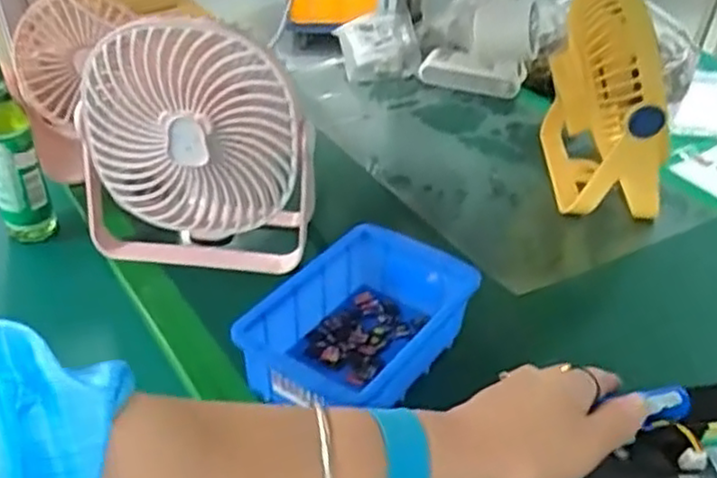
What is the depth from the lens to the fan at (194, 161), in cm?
51.3
